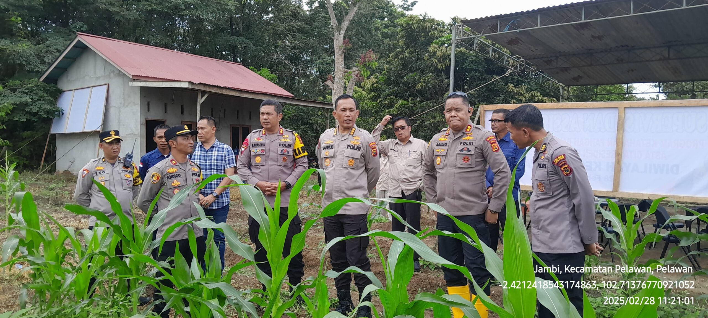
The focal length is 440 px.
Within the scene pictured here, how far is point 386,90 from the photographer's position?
15.1m

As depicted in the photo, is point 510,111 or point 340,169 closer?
point 510,111

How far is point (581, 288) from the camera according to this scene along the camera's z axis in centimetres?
228

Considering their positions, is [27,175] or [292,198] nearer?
[292,198]

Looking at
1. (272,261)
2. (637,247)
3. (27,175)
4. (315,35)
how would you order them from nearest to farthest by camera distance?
(272,261)
(637,247)
(27,175)
(315,35)

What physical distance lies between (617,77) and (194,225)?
556 inches

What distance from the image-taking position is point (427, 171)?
10.7ft

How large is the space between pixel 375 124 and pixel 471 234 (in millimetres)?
13723

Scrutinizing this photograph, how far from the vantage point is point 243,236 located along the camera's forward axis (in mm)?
5977

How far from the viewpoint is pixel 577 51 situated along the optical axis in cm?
1128

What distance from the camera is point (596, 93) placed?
14.2 m

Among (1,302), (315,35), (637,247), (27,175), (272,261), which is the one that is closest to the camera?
(272,261)

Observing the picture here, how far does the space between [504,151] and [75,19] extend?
18.6 metres

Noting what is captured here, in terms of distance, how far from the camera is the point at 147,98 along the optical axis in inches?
430

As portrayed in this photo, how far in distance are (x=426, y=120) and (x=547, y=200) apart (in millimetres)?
11035

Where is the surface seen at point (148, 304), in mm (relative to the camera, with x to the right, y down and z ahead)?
(-1525, 1078, 3254)

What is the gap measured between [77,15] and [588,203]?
19.7m

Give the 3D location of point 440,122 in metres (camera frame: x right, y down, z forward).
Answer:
(2.54, -1.09, 12.96)

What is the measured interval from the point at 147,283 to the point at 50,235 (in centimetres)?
63

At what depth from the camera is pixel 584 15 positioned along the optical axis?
8.19 m

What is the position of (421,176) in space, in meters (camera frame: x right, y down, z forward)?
(0.74, 0.19, 4.84)

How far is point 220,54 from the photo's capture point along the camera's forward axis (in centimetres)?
2073

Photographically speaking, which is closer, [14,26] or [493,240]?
[493,240]
